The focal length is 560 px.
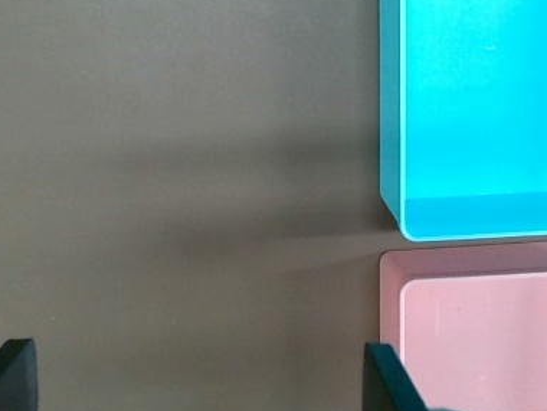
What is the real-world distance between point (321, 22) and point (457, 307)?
0.338m

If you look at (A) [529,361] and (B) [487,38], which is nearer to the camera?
(B) [487,38]

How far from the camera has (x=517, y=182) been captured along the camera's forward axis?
1.956ft

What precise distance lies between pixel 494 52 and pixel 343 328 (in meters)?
0.326

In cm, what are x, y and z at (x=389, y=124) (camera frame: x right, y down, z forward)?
(10.8, -7.6, 52.3)

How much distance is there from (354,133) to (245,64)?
5.14 inches

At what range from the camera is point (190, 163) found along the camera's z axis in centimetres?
56.0

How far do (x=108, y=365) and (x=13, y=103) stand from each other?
0.294m

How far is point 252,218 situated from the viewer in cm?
57.9

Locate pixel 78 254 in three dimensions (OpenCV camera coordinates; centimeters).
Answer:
(-20.3, 5.0, 57.4)

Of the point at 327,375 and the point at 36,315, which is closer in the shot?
the point at 36,315

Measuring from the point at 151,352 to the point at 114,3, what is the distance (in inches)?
14.33

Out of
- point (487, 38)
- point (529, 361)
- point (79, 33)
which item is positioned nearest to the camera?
point (79, 33)

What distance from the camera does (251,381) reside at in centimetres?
62.5

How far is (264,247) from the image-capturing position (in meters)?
0.588

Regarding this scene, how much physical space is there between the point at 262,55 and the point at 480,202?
0.266 meters

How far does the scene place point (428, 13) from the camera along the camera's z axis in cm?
54.4

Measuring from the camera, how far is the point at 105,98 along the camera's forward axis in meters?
0.537

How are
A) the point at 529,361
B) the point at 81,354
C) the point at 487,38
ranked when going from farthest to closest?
the point at 529,361, the point at 81,354, the point at 487,38

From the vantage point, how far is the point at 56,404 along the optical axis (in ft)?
2.014

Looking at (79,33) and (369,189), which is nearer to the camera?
(79,33)

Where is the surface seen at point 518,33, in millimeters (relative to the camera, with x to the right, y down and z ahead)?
(246, -172, 557)

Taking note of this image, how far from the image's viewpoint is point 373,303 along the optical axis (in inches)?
24.17
